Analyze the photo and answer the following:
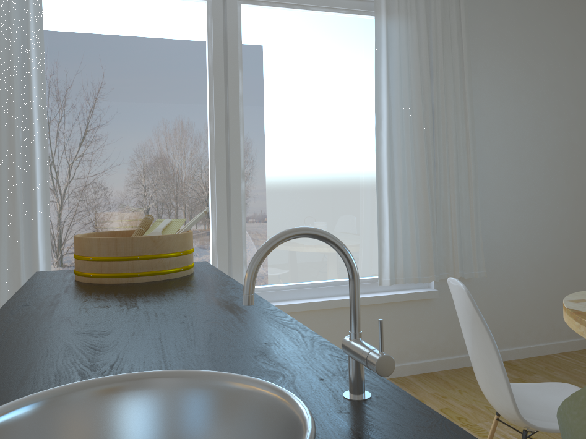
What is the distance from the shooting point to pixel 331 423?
0.62m

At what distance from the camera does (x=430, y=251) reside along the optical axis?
11.5 feet

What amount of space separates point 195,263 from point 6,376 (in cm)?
128

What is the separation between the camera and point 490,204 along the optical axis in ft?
12.5

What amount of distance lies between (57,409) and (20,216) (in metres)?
2.32

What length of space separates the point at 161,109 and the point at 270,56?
2.46ft

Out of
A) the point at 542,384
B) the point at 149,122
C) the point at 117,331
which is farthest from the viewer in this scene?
the point at 149,122

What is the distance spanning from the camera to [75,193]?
304 centimetres

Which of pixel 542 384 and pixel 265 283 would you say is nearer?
pixel 542 384

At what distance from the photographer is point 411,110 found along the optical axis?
350 centimetres

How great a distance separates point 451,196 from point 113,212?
83.5 inches

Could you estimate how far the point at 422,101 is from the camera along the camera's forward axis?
3.49 m

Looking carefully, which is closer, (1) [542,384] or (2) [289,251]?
(1) [542,384]

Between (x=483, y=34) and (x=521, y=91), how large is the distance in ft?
1.62

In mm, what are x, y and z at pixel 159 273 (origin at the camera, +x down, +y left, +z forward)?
(164, 404, 1685)

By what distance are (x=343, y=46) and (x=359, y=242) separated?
1286 mm

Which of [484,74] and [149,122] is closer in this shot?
[149,122]

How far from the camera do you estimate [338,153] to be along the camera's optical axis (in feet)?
11.6

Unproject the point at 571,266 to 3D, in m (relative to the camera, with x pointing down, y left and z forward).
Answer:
(0.35, -2.06, 4.05)

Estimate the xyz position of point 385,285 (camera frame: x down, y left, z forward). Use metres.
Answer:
(0.41, -0.58, 3.47)

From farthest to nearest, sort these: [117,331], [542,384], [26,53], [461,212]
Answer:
[461,212] → [26,53] → [542,384] → [117,331]

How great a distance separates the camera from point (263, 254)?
651 millimetres

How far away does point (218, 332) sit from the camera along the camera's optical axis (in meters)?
1.03
